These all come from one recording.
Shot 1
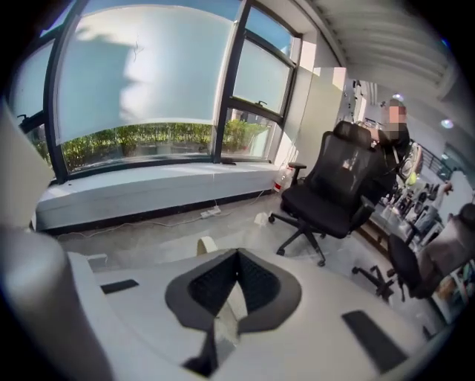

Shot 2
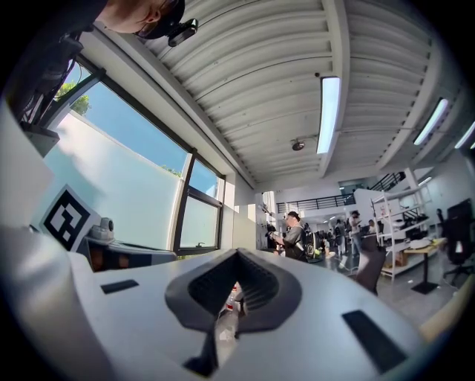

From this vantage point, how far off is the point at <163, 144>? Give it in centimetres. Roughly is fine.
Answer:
About 122 cm
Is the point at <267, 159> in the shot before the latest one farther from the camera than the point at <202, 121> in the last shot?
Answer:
Yes
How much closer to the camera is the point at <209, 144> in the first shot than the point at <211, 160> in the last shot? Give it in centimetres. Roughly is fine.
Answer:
78 cm
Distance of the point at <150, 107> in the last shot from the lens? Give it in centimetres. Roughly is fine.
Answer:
About 94 cm
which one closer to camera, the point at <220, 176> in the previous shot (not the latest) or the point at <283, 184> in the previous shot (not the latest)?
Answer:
The point at <220, 176> in the previous shot (not the latest)
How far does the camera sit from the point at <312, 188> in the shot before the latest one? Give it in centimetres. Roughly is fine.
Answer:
About 88 cm
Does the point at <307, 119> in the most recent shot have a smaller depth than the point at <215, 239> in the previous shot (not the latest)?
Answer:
No
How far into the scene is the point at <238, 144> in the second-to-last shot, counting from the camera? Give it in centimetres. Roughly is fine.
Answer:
About 132 cm
